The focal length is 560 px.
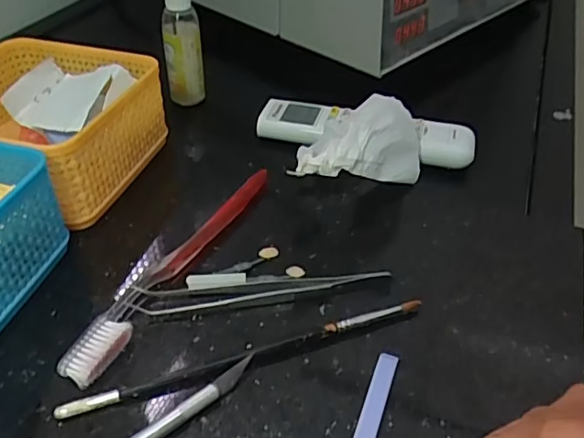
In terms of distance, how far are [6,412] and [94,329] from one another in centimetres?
5.3

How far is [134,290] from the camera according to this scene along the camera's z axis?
0.30 metres

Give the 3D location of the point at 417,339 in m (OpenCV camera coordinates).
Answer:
(0.066, 0.064, 0.296)

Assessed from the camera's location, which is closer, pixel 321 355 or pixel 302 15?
pixel 321 355

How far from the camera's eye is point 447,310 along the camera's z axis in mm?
311

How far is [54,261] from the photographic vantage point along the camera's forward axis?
32.8cm

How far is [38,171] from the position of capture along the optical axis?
0.993ft

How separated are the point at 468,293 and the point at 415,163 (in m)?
0.14

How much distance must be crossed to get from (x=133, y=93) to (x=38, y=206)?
10.6 cm

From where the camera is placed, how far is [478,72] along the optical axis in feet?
2.24

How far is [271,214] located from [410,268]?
97 mm

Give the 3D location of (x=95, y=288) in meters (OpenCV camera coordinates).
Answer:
(-0.113, 0.040, 0.323)

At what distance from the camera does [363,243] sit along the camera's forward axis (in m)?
0.35

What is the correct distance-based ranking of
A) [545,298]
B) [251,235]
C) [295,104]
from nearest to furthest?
1. [545,298]
2. [251,235]
3. [295,104]

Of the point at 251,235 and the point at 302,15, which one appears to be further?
the point at 302,15

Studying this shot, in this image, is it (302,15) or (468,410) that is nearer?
(468,410)

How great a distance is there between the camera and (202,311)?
0.30 meters

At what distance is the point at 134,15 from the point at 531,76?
0.56 metres

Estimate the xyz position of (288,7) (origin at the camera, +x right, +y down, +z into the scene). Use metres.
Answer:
(-0.005, -0.275, 0.728)

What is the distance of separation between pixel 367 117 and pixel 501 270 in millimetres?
145

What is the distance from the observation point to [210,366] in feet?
0.91

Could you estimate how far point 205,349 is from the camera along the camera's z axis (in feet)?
0.95

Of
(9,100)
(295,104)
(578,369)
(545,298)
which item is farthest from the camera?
(295,104)
